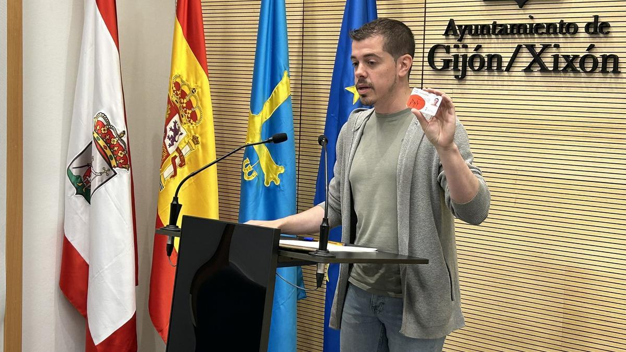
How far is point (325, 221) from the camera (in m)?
1.58
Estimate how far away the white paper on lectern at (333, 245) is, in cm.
177.2
